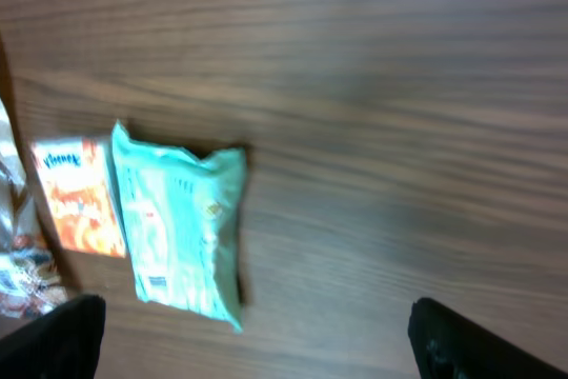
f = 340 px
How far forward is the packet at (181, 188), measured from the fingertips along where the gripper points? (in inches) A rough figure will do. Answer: The packet at (181, 188): 4 inches.
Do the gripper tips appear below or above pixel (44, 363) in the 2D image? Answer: The gripper tips appear above pixel (44, 363) in the 2D image.
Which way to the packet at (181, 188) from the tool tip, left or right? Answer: The answer is left.
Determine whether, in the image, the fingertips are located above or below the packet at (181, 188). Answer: In the image, the fingertips are below the packet at (181, 188).
